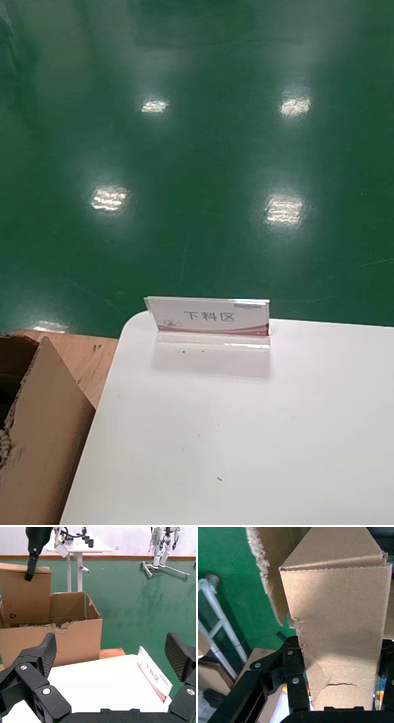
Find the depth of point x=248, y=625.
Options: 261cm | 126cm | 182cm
182cm
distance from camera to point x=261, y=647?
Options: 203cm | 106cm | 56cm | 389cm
203cm
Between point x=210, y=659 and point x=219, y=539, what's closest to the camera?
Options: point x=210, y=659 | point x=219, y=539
point x=219, y=539
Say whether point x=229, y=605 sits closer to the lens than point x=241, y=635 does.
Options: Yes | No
Yes
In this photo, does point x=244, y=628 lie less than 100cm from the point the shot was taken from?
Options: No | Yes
No
